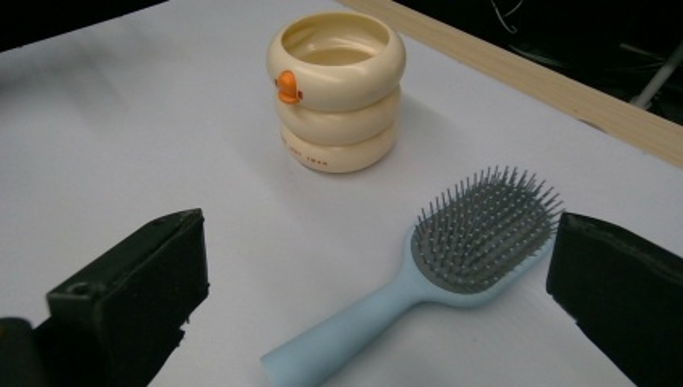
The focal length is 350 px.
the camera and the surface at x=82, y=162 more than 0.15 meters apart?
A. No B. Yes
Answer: B
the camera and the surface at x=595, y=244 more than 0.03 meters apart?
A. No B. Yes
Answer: B
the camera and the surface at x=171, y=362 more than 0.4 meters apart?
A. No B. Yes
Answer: A
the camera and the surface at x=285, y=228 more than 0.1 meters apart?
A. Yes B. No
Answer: A
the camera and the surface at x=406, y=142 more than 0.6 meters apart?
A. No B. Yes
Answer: A
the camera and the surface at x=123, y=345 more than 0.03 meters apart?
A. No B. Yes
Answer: B
